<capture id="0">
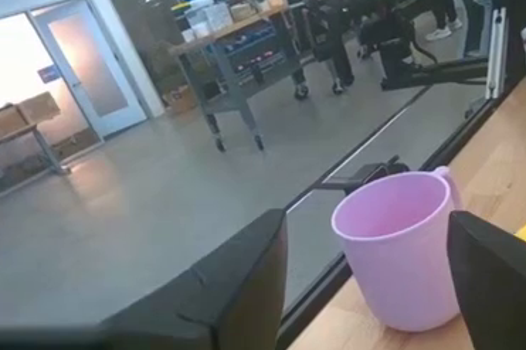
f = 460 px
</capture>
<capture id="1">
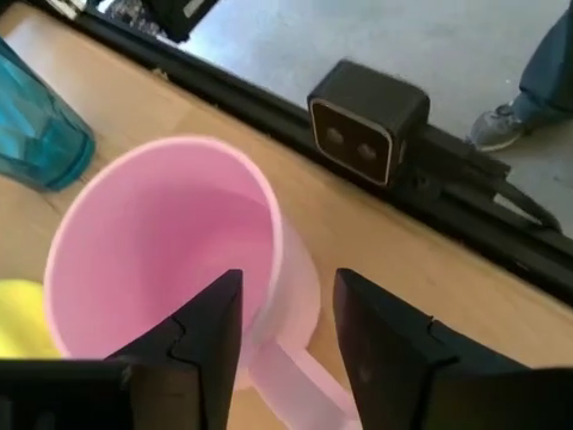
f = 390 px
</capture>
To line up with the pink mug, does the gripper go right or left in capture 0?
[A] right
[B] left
A
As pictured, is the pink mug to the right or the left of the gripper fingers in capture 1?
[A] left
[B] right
A
